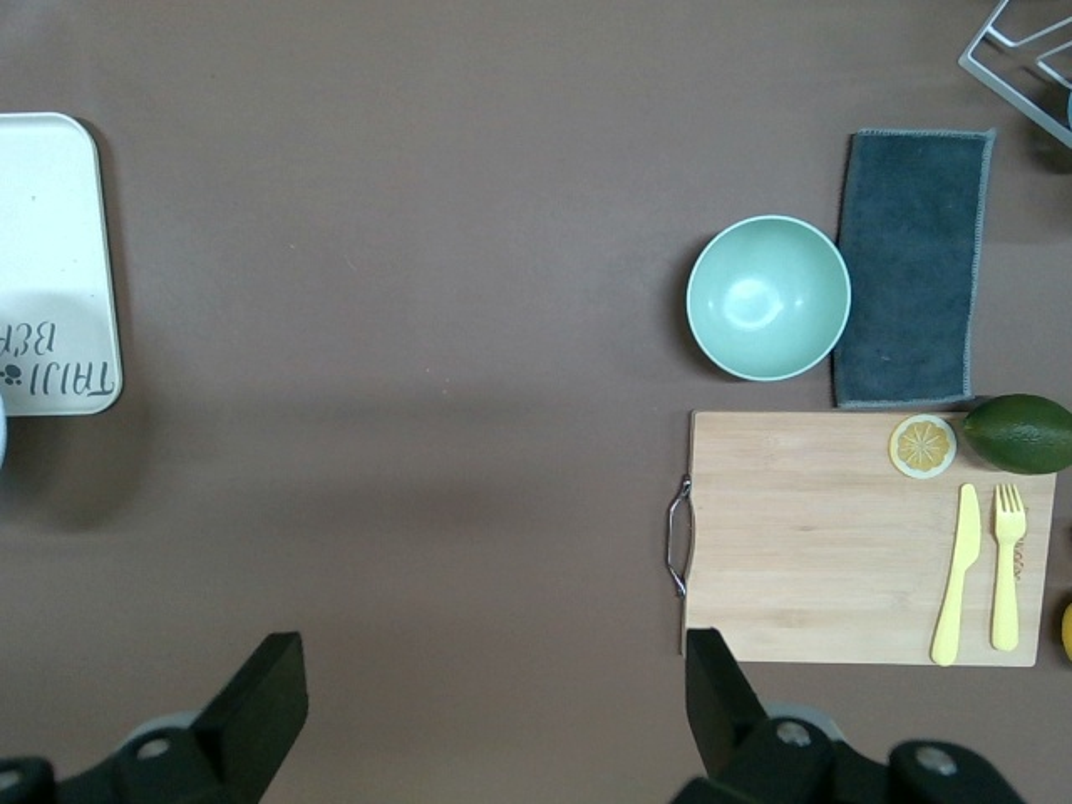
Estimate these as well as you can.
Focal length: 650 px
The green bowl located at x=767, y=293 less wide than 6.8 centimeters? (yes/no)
No
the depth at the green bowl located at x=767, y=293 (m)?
I'd say 0.565 meters.
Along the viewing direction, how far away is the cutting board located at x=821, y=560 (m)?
Close to 0.593 meters.
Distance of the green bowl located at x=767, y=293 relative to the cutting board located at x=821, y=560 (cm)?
Around 24.9 centimeters.
